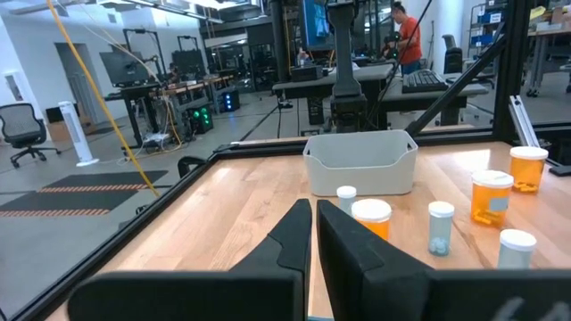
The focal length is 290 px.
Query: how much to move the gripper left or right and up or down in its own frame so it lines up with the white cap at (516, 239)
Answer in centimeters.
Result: 20.0 to the right, 10.1 down
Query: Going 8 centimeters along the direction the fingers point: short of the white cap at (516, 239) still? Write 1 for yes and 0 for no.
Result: 1
